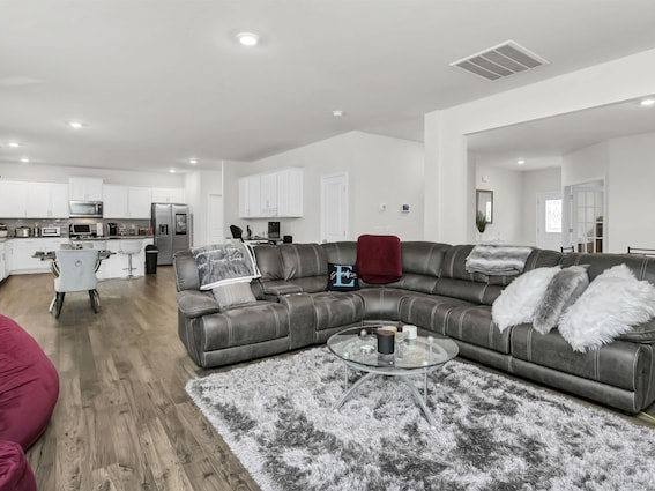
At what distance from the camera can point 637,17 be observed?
2866 millimetres

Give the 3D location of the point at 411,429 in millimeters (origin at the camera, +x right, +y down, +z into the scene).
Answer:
(496, 1083, 2236)

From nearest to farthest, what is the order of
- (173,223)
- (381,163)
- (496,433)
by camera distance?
(496,433)
(381,163)
(173,223)

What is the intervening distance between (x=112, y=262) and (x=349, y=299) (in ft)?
21.3

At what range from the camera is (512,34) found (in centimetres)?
310

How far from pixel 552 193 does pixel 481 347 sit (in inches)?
315

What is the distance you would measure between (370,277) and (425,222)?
1483 millimetres

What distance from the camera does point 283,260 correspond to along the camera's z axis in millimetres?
4409

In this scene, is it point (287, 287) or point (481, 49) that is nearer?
point (481, 49)

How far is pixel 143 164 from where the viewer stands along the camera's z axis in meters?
9.55

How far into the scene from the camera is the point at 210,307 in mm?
3200

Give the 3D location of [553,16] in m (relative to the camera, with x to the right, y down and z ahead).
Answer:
(1.69, -1.70, 2.84)

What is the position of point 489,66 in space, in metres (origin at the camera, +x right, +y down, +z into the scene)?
(1.58, -1.75, 3.72)

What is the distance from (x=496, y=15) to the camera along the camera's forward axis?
2.82 metres

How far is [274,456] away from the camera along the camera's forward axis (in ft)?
6.46

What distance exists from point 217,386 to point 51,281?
23.3 feet

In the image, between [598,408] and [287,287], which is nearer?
[598,408]

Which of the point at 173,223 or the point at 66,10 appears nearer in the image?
the point at 66,10

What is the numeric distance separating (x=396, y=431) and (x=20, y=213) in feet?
34.5

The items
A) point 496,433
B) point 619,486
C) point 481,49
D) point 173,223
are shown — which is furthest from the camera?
point 173,223

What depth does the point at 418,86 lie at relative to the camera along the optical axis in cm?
425

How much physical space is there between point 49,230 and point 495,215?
11.0 metres

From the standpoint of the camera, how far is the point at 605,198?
6782 mm
